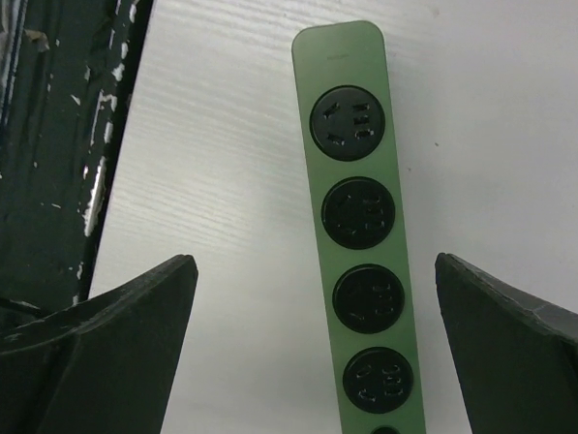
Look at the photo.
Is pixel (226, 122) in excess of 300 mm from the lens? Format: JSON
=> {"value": false}
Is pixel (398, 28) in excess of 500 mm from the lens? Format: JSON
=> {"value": false}
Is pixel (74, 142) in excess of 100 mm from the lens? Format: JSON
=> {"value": true}
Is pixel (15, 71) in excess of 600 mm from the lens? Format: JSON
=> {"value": false}
